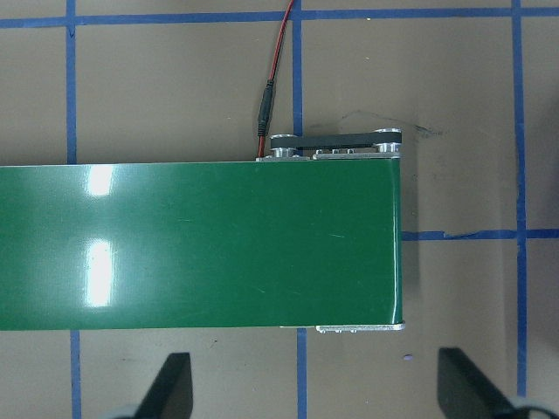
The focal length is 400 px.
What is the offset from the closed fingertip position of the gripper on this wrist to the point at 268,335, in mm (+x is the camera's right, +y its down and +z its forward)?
(-28, 79, 275)

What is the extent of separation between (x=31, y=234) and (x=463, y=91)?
0.453 metres

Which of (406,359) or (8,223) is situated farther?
(406,359)

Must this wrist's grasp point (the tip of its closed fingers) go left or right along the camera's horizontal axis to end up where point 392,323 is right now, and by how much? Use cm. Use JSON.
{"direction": "right", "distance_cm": 8.8}

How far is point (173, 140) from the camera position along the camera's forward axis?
1.417ft

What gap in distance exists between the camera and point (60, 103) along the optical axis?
0.430 meters

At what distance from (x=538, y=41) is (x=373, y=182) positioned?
0.256 meters

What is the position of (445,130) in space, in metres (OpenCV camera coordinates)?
(0.172, -0.082, 0.433)

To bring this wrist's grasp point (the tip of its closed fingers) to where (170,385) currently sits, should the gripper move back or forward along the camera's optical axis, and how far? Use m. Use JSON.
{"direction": "back", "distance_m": 0.040}

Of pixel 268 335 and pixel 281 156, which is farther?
pixel 268 335

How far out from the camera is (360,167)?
1.204 feet

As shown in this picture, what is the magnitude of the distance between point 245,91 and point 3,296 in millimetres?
304

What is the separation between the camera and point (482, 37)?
1.416 feet

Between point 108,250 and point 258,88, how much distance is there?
22.2 cm

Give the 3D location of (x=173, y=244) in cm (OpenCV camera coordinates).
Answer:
(-10.1, 3.4, 36.7)

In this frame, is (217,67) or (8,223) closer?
(8,223)

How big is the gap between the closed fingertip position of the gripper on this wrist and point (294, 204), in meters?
0.217

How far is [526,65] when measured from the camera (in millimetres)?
432

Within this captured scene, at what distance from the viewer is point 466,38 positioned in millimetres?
432

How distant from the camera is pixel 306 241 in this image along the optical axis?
369 mm

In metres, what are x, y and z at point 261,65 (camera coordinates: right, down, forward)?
(-0.025, -0.151, 0.431)

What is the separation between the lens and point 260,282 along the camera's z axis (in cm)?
36.8

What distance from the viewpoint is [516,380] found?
43.6 cm

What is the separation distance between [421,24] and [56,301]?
1.499ft

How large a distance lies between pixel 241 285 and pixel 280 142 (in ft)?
0.458
